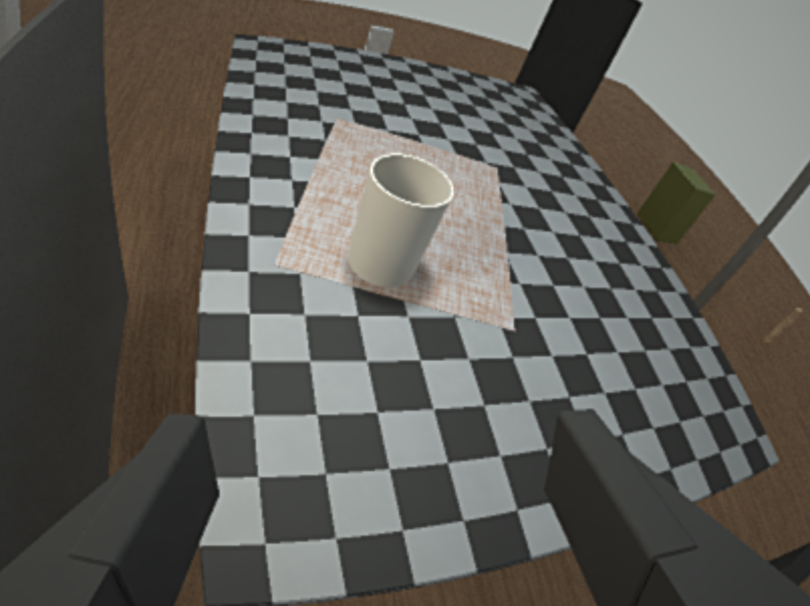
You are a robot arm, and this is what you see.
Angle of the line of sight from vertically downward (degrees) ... 44
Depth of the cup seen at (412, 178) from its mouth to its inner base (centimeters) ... 12
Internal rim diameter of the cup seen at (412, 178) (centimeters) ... 8
